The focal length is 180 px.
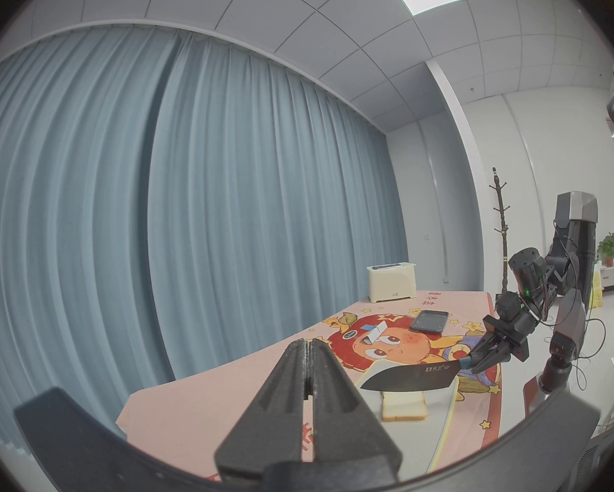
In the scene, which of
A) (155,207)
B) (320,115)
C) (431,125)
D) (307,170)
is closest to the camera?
(155,207)

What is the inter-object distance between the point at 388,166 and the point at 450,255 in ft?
5.48

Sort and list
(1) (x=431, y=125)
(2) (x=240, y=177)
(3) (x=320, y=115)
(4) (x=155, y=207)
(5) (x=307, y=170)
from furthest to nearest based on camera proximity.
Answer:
(1) (x=431, y=125), (3) (x=320, y=115), (5) (x=307, y=170), (2) (x=240, y=177), (4) (x=155, y=207)

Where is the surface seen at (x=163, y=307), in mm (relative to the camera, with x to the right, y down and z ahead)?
(-643, 274, 667)

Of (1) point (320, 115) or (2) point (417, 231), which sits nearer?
(1) point (320, 115)

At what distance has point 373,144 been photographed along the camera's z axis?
2.42 m

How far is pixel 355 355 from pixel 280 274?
2.633 feet

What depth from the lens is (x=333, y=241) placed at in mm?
1560

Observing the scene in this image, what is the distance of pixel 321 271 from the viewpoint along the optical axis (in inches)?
56.93

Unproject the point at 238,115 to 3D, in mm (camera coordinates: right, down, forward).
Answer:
(-459, -884, 1039)

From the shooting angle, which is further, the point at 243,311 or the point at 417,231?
the point at 417,231

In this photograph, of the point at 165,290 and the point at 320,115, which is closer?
the point at 165,290

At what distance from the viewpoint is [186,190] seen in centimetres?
79.9

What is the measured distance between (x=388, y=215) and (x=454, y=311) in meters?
2.10

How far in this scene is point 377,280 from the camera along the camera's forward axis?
81.2cm

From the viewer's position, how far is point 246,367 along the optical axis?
41.8cm

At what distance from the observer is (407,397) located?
9.81 inches

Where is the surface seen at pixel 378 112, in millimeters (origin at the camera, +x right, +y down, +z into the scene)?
(1073, -1979, 2268)

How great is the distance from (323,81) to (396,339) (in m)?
2.45

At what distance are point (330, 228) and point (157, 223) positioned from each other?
1223mm

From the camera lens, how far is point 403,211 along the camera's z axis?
2821mm

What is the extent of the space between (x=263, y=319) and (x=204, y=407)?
80.3 centimetres

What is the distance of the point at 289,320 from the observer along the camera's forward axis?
1.17 metres
